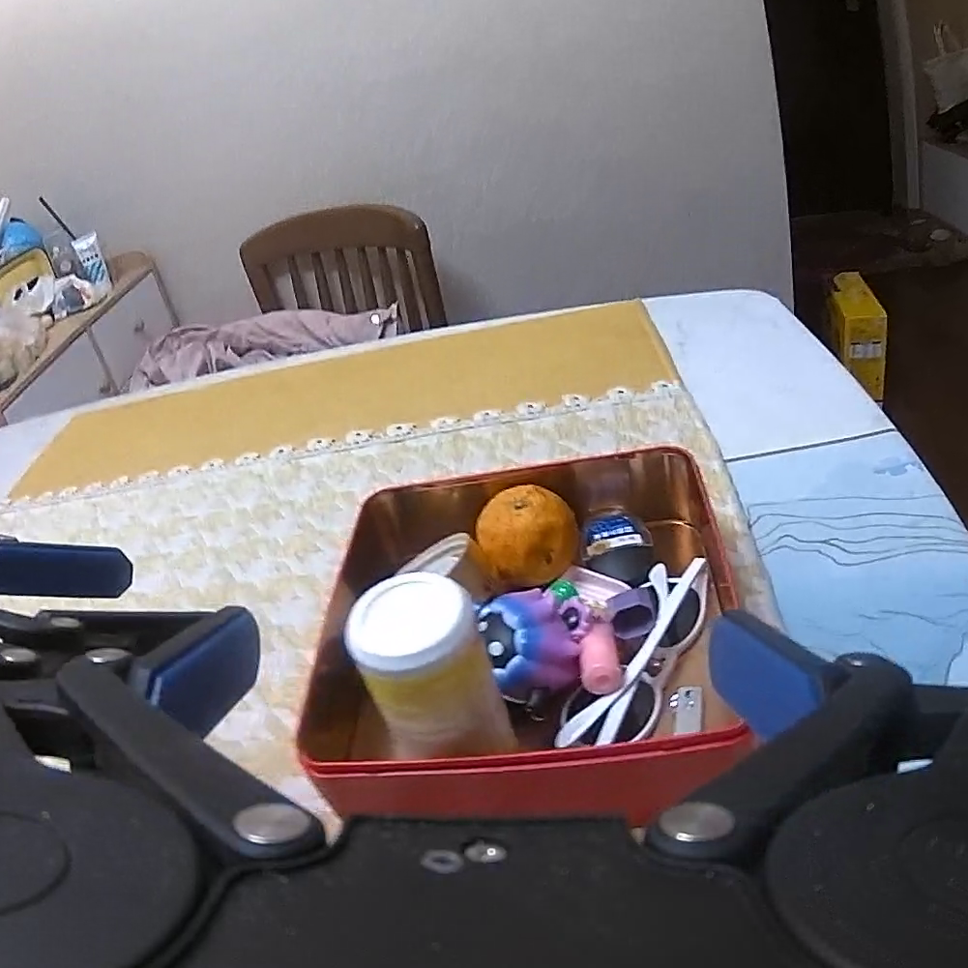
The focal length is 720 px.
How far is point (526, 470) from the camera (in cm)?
39.2
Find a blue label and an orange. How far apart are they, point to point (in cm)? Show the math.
Blue label: at (613, 534), depth ≈ 38.5 cm
Orange: at (524, 534), depth ≈ 35.9 cm
Offset across the image ≈ 5.0 cm
Depth offset = 38.5 - 35.9 = 2.6 cm
Distance = sqrt(offset across the image^2 + depth offset^2) = sqrt(5.0^2 + 2.6^2) = 5.6 cm
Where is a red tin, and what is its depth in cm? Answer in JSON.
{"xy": [531, 777], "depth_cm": 24.3}
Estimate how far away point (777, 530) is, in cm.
39.6
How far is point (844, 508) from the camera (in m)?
0.40
